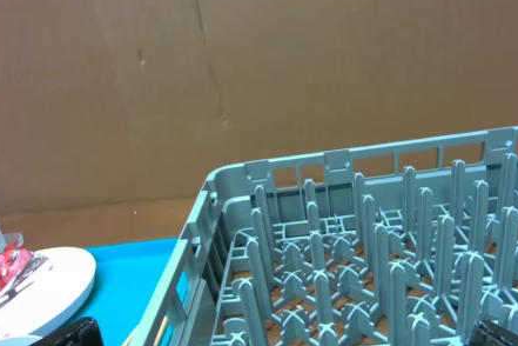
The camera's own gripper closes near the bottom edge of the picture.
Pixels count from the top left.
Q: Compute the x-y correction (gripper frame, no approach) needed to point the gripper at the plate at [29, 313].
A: left by 282 millimetres and down by 217 millimetres
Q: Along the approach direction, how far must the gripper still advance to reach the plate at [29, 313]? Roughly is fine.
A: around 254 millimetres
